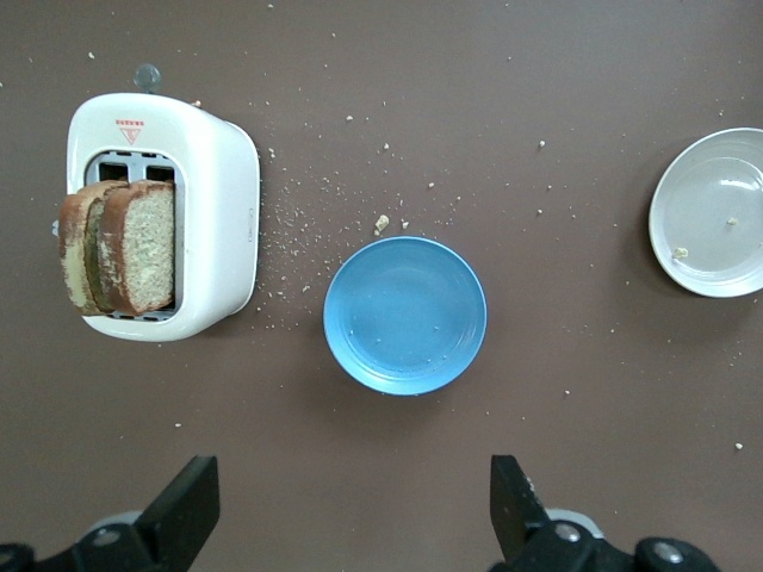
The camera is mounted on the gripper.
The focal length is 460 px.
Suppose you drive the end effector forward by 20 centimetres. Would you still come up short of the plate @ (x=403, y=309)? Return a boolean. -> true
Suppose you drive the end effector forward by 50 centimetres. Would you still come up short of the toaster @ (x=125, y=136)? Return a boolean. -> false
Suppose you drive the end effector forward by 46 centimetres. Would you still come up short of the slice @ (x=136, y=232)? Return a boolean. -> false
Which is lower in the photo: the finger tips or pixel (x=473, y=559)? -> In the photo, pixel (x=473, y=559) appears lower than the finger tips.
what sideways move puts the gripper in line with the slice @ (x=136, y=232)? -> It's 0.183 metres to the left.
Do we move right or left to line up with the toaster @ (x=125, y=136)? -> It's left for the toaster @ (x=125, y=136).
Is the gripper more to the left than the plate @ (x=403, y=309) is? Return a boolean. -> true
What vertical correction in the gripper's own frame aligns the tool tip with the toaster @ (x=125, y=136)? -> It's 0.174 metres up.
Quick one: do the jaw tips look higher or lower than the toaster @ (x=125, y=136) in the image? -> In the image, the jaw tips appear lower than the toaster @ (x=125, y=136).
